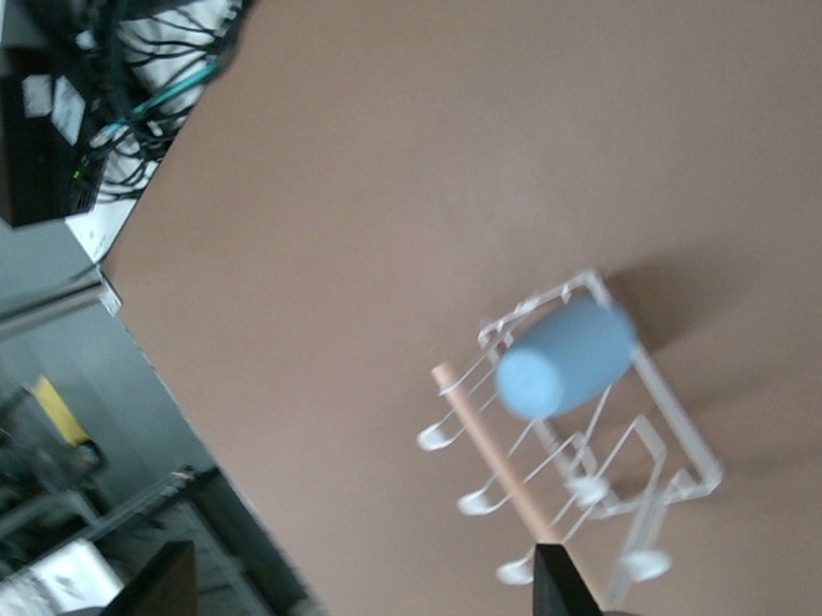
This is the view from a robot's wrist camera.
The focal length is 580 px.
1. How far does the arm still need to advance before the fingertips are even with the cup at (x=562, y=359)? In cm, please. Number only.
22.6
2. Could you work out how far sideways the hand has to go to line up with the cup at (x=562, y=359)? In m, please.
0.119 to the right
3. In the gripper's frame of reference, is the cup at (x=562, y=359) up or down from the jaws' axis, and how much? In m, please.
0.043 up
